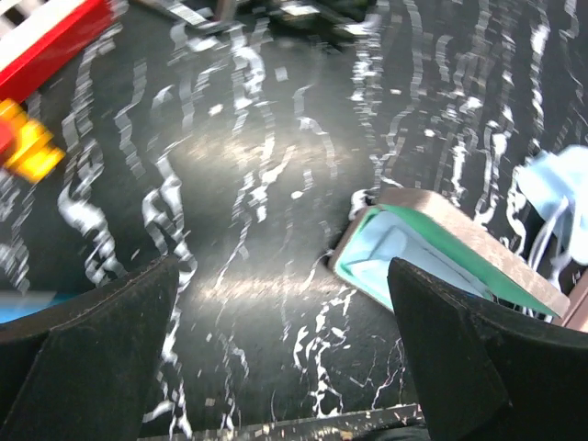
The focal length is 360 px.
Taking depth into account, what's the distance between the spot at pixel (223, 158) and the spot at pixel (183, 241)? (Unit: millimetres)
Approx. 70 millimetres.
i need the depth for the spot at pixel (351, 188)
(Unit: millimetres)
Approx. 306 millimetres.
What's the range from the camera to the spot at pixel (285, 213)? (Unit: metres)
Approx. 0.292 metres.
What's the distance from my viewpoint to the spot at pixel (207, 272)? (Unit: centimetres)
Approx. 27.9 centimetres.
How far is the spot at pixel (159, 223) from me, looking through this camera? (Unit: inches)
Approx. 10.5 inches.
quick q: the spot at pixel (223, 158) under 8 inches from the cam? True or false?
False.
